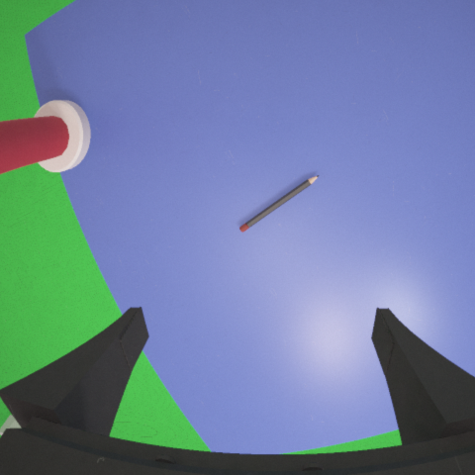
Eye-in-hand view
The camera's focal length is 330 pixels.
range to the pencil at (277, 204) from gripper tips - 0.240 m
point (343, 214) depth from viewpoint - 0.371 m
left or right from the jaws to point (343, 214) - Right
point (351, 164) offset from gripper (L/R) - 0.090 m to the right
TCP lateral offset to point (273, 97) - 0.003 m to the right
